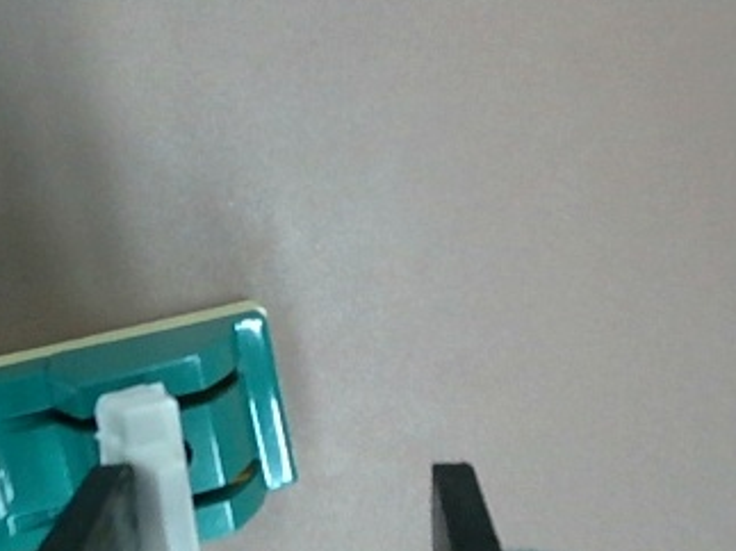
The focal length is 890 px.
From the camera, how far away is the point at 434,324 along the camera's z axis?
0.826 ft

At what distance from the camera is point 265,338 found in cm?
21.4

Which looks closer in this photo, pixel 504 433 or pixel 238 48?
pixel 238 48

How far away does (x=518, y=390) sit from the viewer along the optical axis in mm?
260

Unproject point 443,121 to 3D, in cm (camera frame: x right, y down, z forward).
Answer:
(2.1, -4.4, 24.8)

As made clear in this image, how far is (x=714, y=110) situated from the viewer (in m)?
0.272

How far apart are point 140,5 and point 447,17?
0.280 feet

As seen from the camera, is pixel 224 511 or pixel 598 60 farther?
pixel 598 60

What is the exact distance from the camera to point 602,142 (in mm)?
262

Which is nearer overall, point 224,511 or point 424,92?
point 224,511

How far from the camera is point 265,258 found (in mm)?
237

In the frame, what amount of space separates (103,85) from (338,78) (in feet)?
0.205

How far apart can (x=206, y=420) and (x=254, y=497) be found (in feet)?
0.078

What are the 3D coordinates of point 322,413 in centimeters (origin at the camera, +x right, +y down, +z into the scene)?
(-1.3, 3.7, 24.5)

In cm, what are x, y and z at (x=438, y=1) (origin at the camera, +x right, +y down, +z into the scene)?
(2.0, -7.8, 24.5)

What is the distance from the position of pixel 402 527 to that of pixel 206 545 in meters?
0.055

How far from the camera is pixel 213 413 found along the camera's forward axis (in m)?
0.191

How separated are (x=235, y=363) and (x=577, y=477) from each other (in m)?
0.119

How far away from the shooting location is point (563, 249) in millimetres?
261

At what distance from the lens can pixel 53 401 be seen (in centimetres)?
19.4

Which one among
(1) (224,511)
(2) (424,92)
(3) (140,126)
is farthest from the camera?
(2) (424,92)

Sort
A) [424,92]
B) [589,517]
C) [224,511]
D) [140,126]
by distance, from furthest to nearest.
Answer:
[589,517] > [424,92] > [140,126] > [224,511]

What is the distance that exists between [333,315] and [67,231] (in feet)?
0.242
